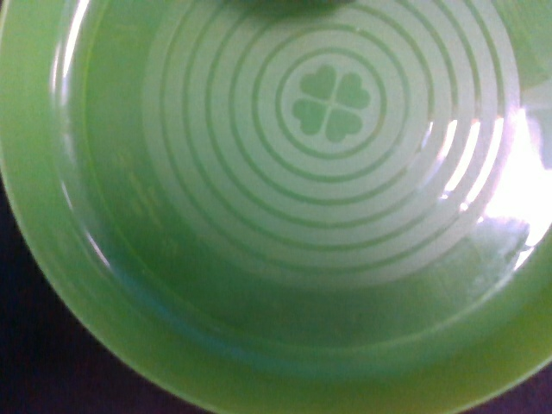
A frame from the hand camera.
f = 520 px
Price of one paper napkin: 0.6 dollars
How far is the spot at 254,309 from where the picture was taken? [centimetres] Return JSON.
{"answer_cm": 15.9}
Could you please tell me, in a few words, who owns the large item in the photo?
Sorry, I can't tell.
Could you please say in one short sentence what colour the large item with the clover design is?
It is green.
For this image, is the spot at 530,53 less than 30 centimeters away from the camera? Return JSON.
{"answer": true}
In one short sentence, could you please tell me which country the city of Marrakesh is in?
Marrakesh is in Morocco.
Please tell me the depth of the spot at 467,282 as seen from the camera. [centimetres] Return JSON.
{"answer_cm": 15.9}
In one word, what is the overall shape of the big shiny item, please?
Round
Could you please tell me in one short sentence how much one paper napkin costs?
One paper napkin costs 0.6 dollars.
